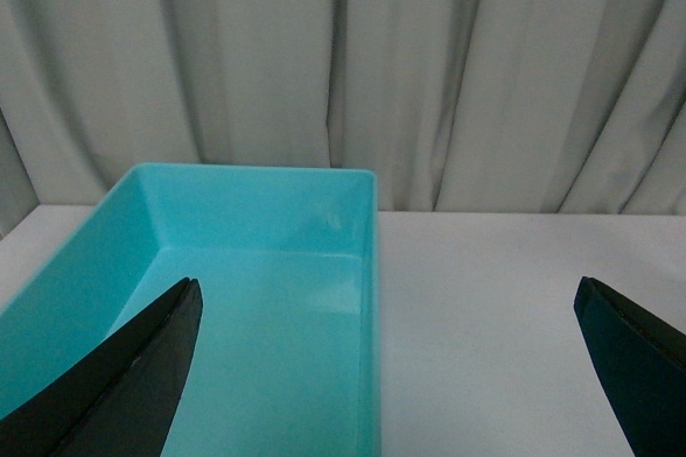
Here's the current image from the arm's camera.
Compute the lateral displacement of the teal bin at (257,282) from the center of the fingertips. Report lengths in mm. My estimate is 89 mm left.
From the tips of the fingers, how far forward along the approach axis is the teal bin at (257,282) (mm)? About 273 mm along the axis.
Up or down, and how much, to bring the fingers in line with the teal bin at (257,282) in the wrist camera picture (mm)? 246 mm down in the tool frame.
